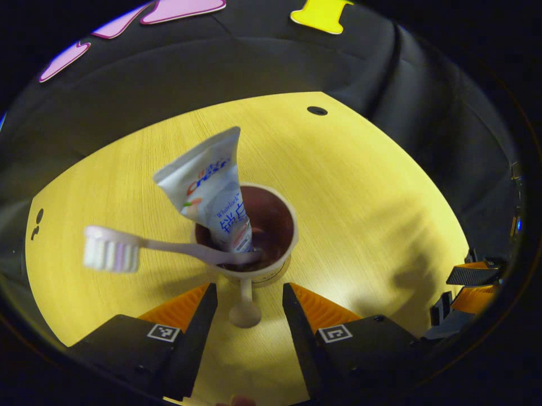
Compared with pixel (289, 76), is pixel (295, 153) closer to the camera? (yes/no)
yes
Based on this photo, what's the distance between pixel (214, 210) and pixel (99, 214)? Answer in a sentence.
Measured in 3D, the distance from pixel (214, 210) to pixel (99, 214) is 29.0 cm.
Is the camera more than 45 cm away from pixel (188, 238)? (yes/no)
no
Pixel (214, 210) — depth? Answer in a sentence.
The z-distance from the camera to pixel (214, 210) is 10.1 cm.
How much distance separates the camera from pixel (191, 296)? Answer in a sentence.
Pixel (191, 296) is at a depth of 10.6 cm.
What is the distance between the camera and pixel (99, 214)? Answer in a sentence.
The camera's distance to pixel (99, 214) comes out to 21.0 cm.
What's the depth of pixel (256, 337) in this frame? Answer in a sentence.
From the viewpoint of this photo, pixel (256, 337) is 15.7 cm away.
